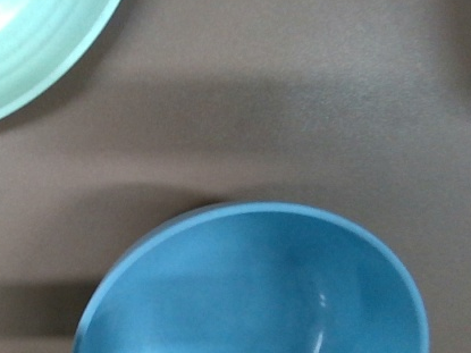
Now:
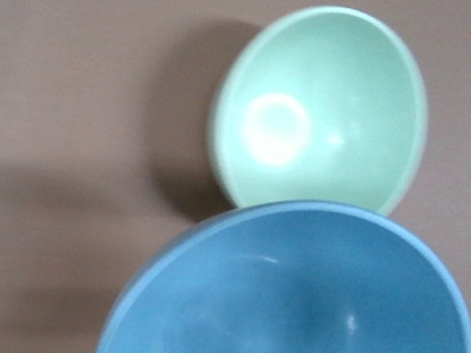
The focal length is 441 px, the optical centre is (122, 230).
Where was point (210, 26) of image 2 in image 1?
out of view
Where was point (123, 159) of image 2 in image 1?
[410, 37]
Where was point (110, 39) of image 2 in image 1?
out of view
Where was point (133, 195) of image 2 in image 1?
[423, 92]
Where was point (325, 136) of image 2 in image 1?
out of view
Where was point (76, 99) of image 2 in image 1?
out of view
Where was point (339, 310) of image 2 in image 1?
out of view
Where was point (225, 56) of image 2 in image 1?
out of view
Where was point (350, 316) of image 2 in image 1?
out of view
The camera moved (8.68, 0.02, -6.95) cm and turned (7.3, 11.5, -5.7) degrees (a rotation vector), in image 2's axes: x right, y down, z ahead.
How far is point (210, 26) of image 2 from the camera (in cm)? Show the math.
Match in image 1: out of view, so can't triangulate
Depth by eye ≈ 27.8 cm
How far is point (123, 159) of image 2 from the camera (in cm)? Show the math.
Match in image 1: (410, 37)
Lens distortion: small
Without the rotation = (410, 37) rotated by (-7.3, -11.5, 5.7) degrees = (301, 137)
Parallax in x = 301 - 123 = 178 px
Pixels from centre = 301 - 122 = 179 px
Depth = (focal length × move right - pixels from centre × move ahead) / parallax = (441 × 8.68 - 179 × (-6.95)) / 178 = (3827.88 - (-1244.05)) / 178 = 5071.93 / 178 = 28.5 cm
